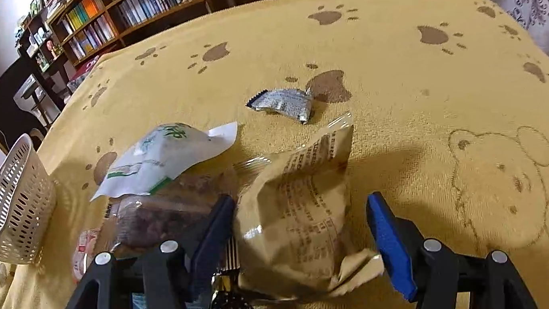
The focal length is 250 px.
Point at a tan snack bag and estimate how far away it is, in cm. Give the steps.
Location: (299, 209)
Endpoints: (234, 227), (350, 202)
Size in the image = √((350 - 234)² + (227 - 202)²) = 119 px
True size ≈ 5.1 cm
Distance from the camera = focal length · true size / size in the image = 250 · 5.1 / 119 = 10.7 cm
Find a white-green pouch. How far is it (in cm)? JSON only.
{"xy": [163, 157], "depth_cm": 13.2}
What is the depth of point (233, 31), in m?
0.316
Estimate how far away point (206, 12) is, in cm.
142.5
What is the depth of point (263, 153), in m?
0.174
